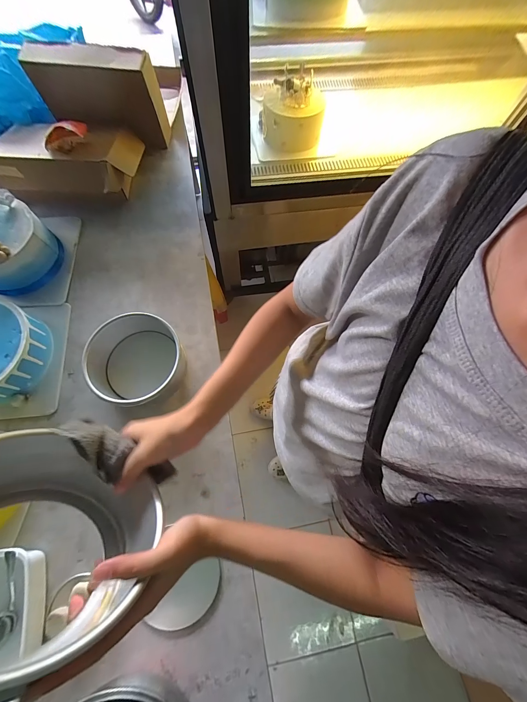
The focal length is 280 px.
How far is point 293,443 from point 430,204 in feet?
1.06

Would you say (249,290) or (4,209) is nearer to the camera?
(4,209)

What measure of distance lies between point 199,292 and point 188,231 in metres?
0.21

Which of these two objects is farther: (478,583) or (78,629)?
(78,629)

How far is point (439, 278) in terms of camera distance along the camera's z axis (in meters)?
0.19

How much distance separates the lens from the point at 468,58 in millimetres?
1305

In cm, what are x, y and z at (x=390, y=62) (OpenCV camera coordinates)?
(57.3, -130.4, 127.1)

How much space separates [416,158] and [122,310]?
66.1 centimetres

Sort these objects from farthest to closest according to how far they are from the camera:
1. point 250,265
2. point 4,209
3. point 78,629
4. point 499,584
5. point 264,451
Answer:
point 250,265 → point 264,451 → point 4,209 → point 78,629 → point 499,584

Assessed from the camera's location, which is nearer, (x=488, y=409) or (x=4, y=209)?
(x=488, y=409)

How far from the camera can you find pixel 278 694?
3.164 feet

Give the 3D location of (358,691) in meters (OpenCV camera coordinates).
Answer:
(0.343, 1.225, 1.010)

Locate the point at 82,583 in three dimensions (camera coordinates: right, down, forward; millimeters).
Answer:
(-328, 420, 509)

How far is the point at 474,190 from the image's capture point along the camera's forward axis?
0.575 feet

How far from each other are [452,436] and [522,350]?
0.07m

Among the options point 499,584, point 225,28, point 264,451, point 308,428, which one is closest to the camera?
point 499,584

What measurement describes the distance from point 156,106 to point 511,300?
38.80 inches

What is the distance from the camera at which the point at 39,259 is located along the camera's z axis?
2.164ft

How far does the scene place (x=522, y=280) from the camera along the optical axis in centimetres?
14.4

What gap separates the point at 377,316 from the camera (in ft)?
0.74

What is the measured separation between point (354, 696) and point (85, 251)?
1.71 m

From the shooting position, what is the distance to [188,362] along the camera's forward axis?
0.66 m

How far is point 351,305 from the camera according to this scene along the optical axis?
249 mm
